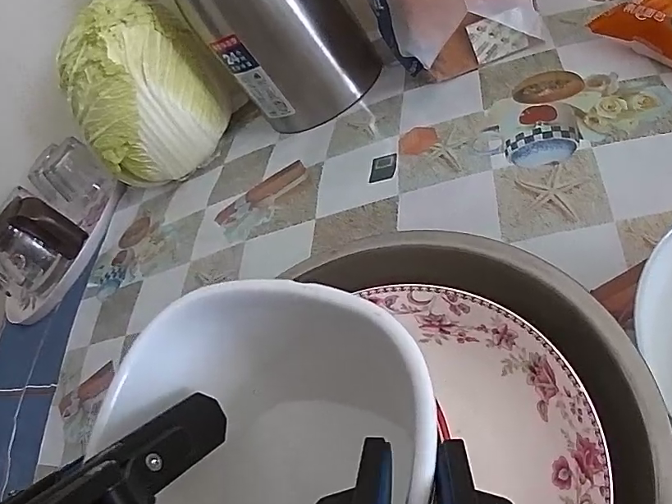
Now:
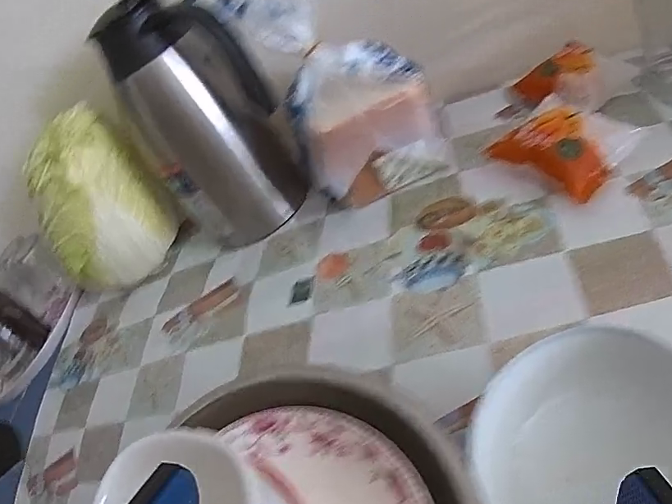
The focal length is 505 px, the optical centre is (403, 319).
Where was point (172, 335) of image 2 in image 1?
[227, 225]
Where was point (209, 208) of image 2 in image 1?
[268, 87]
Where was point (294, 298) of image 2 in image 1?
[374, 175]
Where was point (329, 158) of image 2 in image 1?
[415, 20]
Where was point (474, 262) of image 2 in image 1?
[587, 136]
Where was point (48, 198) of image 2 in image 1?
[83, 85]
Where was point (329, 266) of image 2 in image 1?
[414, 141]
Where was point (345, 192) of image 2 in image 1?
[433, 60]
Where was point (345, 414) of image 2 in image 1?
[465, 292]
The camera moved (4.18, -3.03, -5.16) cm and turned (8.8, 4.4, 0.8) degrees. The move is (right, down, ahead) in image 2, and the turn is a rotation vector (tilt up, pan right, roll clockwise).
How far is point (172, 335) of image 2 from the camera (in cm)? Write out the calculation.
Match in image 1: (227, 225)
Lens distortion: too large to triangulate
Depth ≈ 45.8 cm
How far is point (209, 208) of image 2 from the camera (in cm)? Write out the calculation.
Match in image 1: (268, 87)
Lens distortion: too large to triangulate
Depth ≈ 46.2 cm
